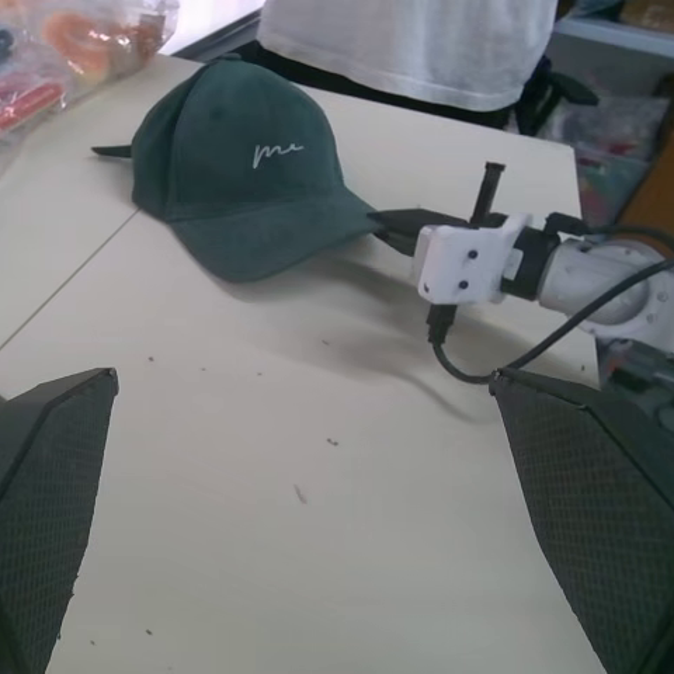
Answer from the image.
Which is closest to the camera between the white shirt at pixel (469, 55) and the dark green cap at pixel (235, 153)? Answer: dark green cap
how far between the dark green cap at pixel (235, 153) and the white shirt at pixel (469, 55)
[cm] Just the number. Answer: 48.8
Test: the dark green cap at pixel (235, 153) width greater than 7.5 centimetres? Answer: Yep.
